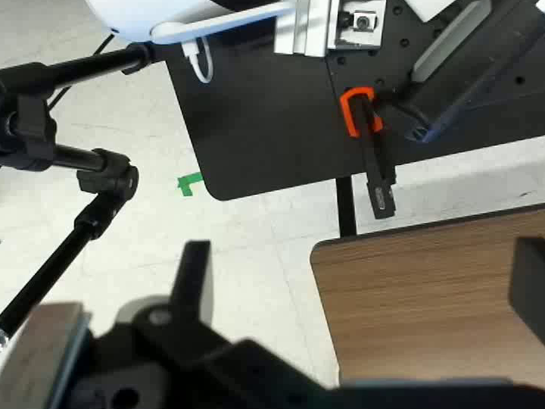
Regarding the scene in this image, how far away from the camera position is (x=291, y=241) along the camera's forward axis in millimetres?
1497

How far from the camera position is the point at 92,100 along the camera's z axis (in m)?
1.484

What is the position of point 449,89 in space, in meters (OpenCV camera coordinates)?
(0.130, -0.085, 0.409)

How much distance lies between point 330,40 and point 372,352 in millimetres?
371

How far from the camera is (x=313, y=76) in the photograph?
19.38 inches

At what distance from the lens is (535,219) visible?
0.562 metres

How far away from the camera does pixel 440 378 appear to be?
641 mm

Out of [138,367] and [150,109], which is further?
[150,109]

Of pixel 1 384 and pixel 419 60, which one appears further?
pixel 419 60

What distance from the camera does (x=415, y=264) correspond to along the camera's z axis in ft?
1.995

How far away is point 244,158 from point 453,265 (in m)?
0.254

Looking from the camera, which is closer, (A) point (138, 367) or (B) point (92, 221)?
(A) point (138, 367)

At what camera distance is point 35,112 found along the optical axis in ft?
1.085

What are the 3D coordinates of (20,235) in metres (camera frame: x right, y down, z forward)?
(-0.764, 0.093, 1.684)

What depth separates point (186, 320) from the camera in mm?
114

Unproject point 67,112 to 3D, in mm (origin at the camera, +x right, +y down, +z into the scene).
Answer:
(-559, -252, 1514)

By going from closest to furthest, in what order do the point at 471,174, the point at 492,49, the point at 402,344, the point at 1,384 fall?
the point at 1,384, the point at 492,49, the point at 402,344, the point at 471,174

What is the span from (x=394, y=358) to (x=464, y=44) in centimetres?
38.4

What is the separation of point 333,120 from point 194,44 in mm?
142

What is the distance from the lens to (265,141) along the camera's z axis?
52.8cm

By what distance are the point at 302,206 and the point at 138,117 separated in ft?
1.618

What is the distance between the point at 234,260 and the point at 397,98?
3.800ft

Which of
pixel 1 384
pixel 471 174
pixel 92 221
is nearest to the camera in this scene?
pixel 1 384
